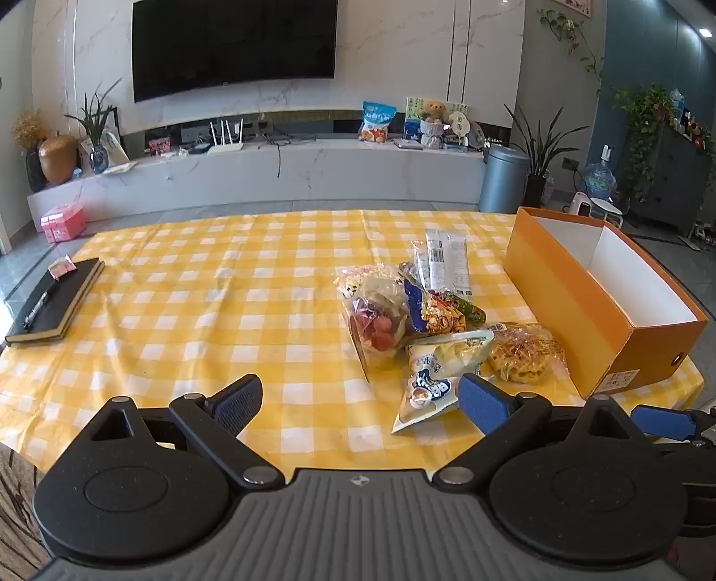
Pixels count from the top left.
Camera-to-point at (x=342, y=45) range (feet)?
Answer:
5.2 ft
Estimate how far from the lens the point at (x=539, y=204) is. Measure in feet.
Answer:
6.8 ft
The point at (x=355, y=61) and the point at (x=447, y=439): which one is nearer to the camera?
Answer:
the point at (x=447, y=439)
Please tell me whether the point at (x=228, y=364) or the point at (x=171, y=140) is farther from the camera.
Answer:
the point at (x=171, y=140)
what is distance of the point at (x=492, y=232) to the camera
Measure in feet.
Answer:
2.3 ft
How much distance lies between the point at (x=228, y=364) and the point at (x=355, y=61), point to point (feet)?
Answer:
6.5 ft
